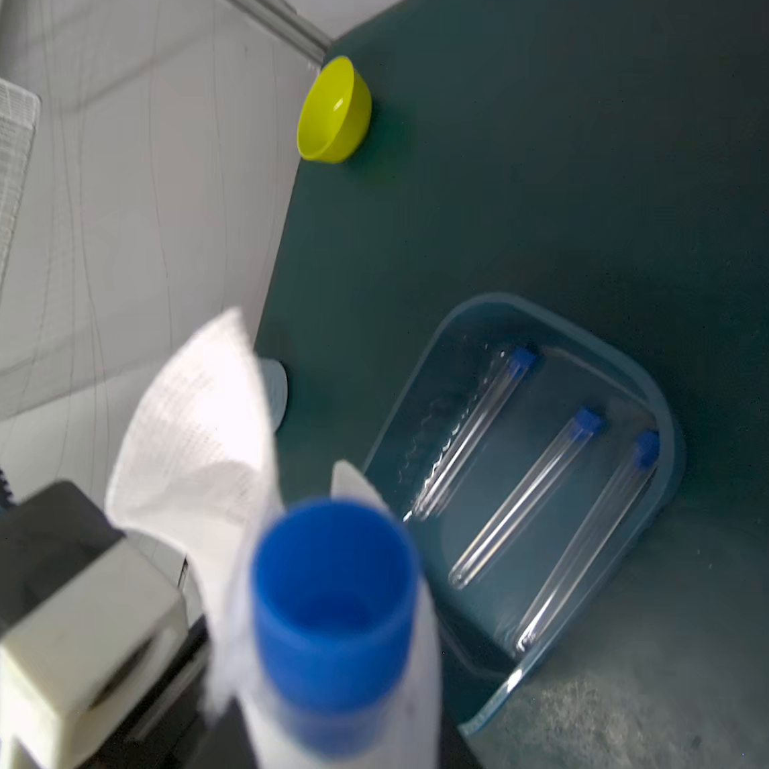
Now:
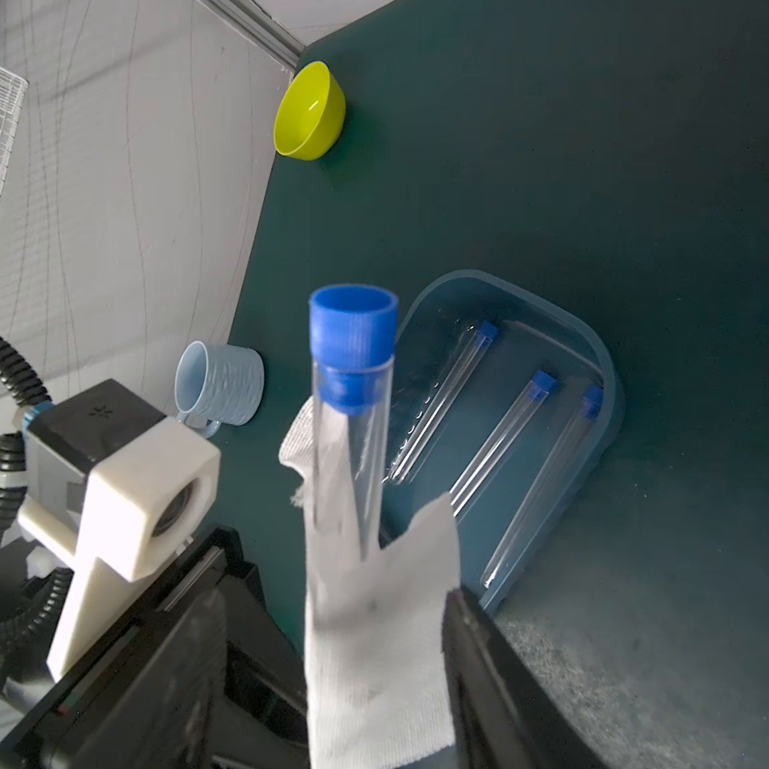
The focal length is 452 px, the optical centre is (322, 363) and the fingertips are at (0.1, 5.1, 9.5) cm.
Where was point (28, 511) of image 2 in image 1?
out of view
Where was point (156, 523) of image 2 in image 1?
[94, 697]
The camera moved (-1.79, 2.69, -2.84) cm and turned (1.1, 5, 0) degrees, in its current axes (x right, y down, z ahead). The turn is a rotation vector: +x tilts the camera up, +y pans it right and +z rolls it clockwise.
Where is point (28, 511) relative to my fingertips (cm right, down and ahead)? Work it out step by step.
In image 1: out of view, so can't triangulate
Depth by eye ≈ 13.5 cm
Right of the camera ≈ -8.8 cm
Down from the camera ≈ 4.1 cm
From the fingertips = (right, down, depth) - fingertips = (-8.8, 4.1, 13.5) - (0.1, 5.1, 9.5) = (-8.9, -1.0, 4.0) cm
Is that point where the fingertips would close? no
